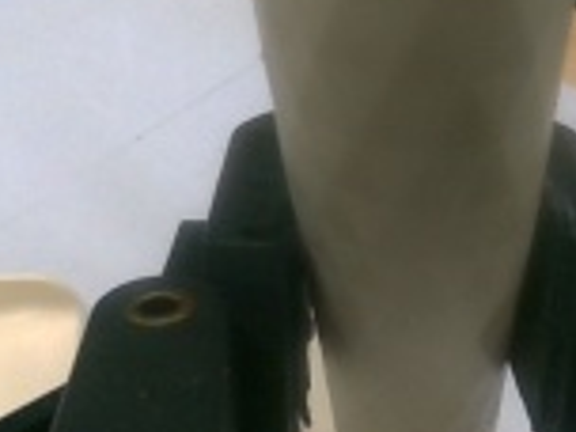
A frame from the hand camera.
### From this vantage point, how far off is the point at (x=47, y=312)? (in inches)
9.9 in

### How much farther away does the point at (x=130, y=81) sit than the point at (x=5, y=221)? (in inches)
2.3 in

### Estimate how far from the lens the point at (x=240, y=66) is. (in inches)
13.6 in

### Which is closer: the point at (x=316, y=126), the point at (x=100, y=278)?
the point at (x=316, y=126)

